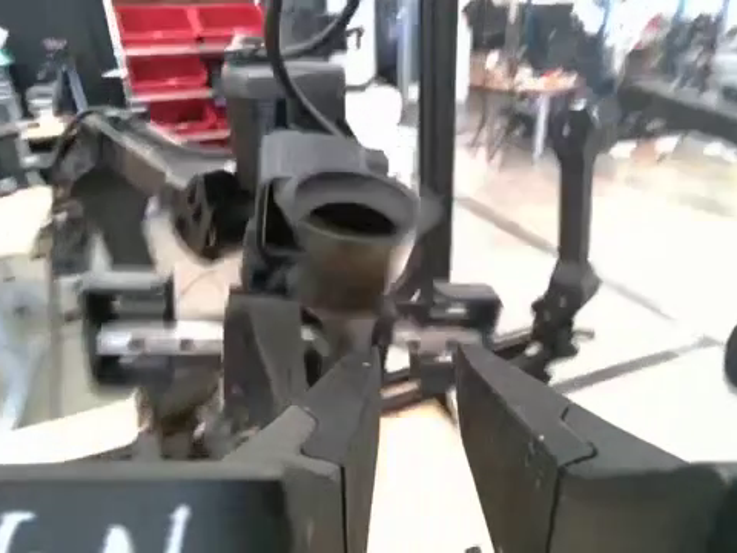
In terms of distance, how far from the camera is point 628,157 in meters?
5.11

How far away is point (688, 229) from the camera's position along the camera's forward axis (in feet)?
11.50

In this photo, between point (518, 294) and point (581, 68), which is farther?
point (581, 68)

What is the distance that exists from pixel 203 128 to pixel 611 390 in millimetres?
3164

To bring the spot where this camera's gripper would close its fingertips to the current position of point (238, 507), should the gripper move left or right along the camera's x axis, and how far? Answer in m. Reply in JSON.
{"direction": "left", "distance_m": 0.021}

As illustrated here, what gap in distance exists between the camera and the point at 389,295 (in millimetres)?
221

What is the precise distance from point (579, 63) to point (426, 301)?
5211 mm

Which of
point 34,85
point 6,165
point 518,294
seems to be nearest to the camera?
point 6,165

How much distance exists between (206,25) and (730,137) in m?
3.70

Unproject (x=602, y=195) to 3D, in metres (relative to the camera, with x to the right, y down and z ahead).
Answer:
(1.990, -0.685, 4.190)

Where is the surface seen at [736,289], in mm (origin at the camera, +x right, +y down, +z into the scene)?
(2058, 73, 2726)

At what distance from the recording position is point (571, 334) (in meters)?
0.82

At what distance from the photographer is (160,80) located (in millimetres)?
3498

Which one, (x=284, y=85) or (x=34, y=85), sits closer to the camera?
(x=284, y=85)

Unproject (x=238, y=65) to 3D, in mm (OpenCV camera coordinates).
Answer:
(-65, -106, 251)

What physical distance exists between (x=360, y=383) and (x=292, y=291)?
128 millimetres

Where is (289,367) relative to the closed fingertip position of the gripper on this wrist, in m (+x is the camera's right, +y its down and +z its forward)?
(-0.041, 0.013, 0.072)

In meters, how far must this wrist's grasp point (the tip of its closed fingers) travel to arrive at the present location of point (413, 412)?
0.66

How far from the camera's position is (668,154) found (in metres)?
5.11

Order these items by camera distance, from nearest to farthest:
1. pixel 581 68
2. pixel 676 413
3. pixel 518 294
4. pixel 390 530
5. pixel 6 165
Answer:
pixel 390 530, pixel 676 413, pixel 6 165, pixel 518 294, pixel 581 68

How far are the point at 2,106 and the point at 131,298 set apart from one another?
2.73 m

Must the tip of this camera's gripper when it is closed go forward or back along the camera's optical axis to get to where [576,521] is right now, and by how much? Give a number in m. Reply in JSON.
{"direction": "back", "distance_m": 0.053}

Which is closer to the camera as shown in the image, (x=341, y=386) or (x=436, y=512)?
(x=341, y=386)

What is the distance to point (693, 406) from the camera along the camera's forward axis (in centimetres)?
191.9

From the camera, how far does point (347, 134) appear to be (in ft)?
0.78

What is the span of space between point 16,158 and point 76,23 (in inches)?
76.86

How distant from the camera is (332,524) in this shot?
52 mm
